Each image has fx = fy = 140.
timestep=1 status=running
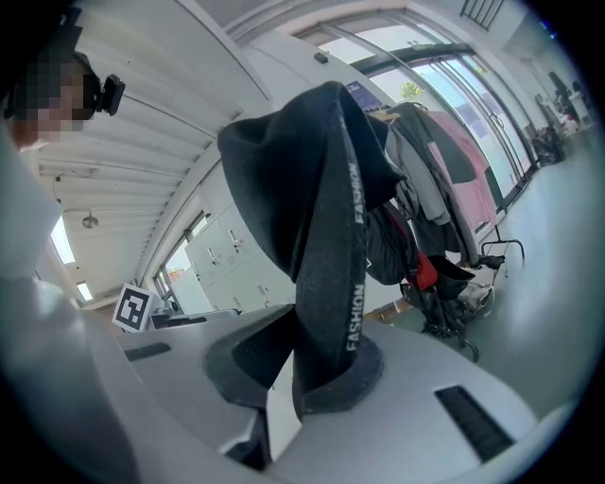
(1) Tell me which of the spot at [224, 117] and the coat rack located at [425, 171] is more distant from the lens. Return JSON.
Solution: {"result": "spot at [224, 117]"}
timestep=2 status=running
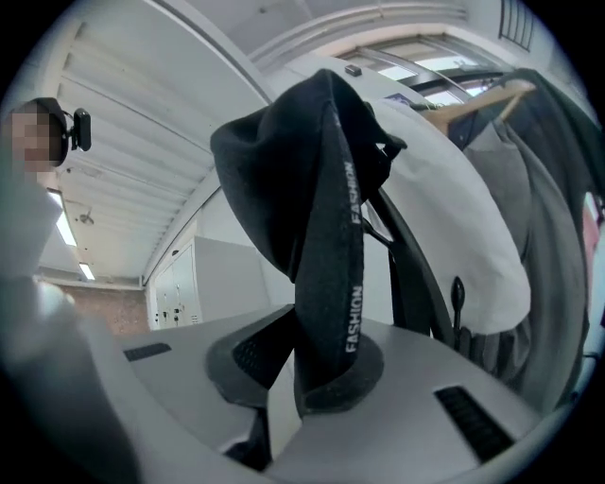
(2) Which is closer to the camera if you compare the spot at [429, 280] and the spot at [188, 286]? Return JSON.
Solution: {"result": "spot at [429, 280]"}
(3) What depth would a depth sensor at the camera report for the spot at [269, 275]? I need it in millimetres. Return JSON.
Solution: {"result_mm": 870}
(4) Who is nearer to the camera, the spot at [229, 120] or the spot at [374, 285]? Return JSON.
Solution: {"result": "spot at [374, 285]"}
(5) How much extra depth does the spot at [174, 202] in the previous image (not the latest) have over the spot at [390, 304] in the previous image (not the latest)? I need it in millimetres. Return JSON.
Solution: {"result_mm": 529}
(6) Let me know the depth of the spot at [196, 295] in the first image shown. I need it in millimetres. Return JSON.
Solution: {"result_mm": 2327}
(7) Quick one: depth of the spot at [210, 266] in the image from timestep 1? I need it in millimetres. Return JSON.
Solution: {"result_mm": 1082}
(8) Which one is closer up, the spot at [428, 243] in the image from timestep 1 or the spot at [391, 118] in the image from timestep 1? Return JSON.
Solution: {"result": "spot at [391, 118] in the image from timestep 1"}
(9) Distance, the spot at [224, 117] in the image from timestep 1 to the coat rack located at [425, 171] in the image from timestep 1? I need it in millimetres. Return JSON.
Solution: {"result_mm": 1869}
